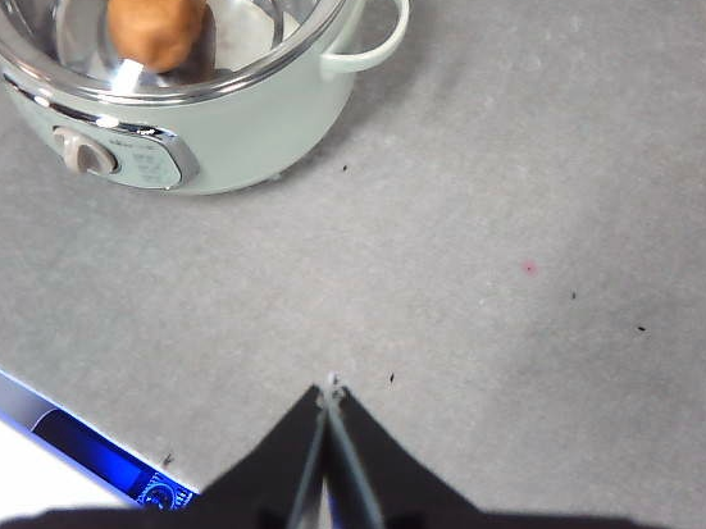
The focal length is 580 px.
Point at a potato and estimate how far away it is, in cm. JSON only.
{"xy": [155, 19], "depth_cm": 35.7}
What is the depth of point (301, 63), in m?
0.330
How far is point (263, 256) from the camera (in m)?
0.432
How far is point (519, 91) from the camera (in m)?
0.472
